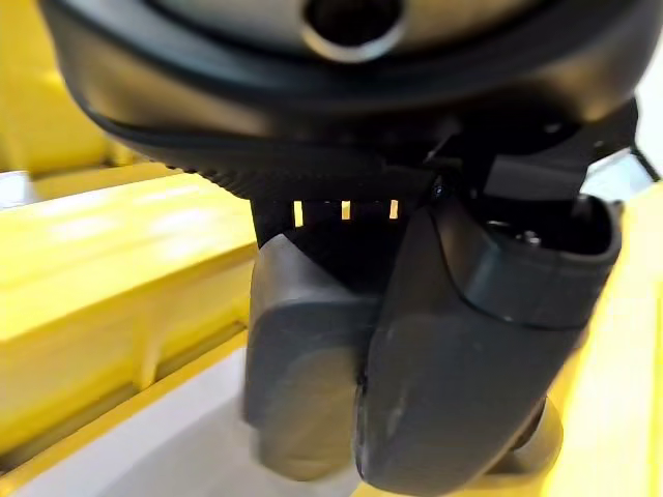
What's the camera's distance to the spot at pixel [285, 437]? [centimetres] Leave out the unit. Answer: 10.4
I'm trying to figure out if the spot at pixel [444, 445] or the spot at pixel [456, 93] is closer to the camera. Which? Answer: spot at pixel [456, 93]
For this image, determine the depth of the spot at pixel [383, 439]. [centimetres] Leave out the unit. Answer: 7.7
Compute the norm of the vector from the spot at pixel [285, 437] to the spot at pixel [444, 445]. [centimetres] Leave out the unit. Answer: 5.6
Find the real distance, not the image one, between the spot at pixel [413, 343] and the spot at pixel [502, 48]. [centimetres] Leave out the unit. Answer: 5.1
How far is the spot at pixel [413, 343] from me, looking through this camera? [centimetres] Leave out the unit. Answer: 6.4
